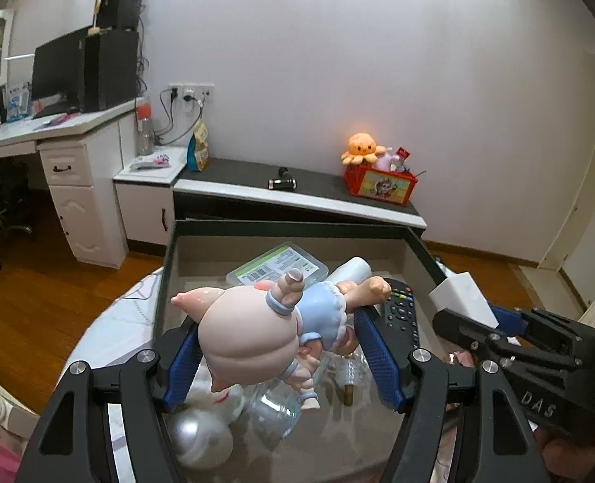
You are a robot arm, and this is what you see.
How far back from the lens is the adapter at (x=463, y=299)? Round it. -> 0.14 meters
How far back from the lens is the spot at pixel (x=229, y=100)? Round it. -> 1.07 meters
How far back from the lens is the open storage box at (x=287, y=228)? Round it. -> 0.27 meters
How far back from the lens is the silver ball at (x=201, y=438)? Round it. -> 0.10 meters
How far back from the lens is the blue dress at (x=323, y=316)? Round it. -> 0.10 meters
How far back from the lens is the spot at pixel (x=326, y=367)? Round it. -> 0.20 meters
